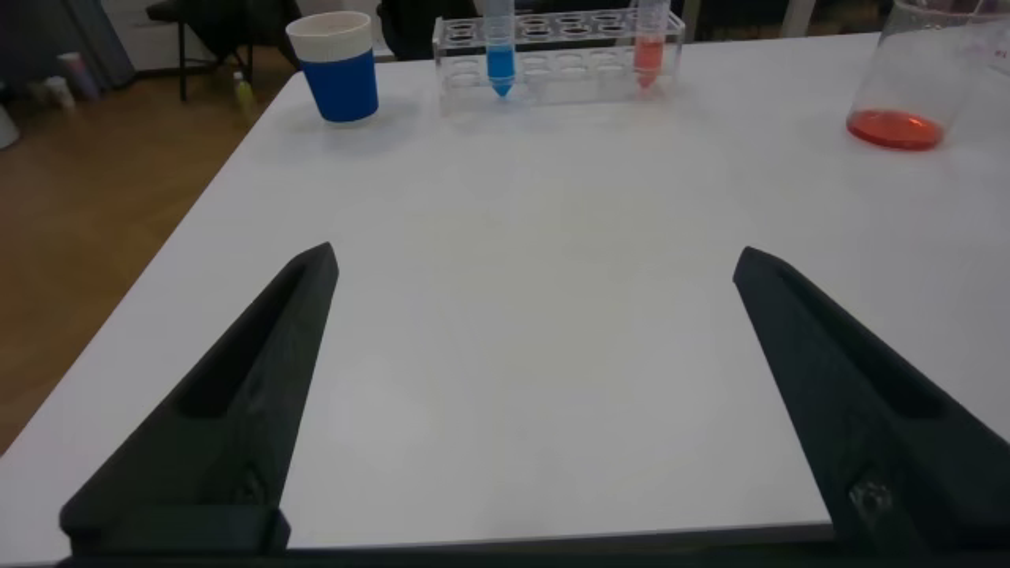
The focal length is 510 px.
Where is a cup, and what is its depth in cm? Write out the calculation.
Location: (332, 37)
Endpoints: (304, 70), (373, 64)
Size in pixels = √((373 − 304)² + (70 − 64)²) = 69 px
Actual size ≈ 6.3 cm
Depth = focal length × actual size ÷ size in pixels = 510 × 6.3 ÷ 69 = 46.6 cm
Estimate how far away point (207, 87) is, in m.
2.60
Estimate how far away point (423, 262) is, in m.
0.35
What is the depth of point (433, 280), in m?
0.33
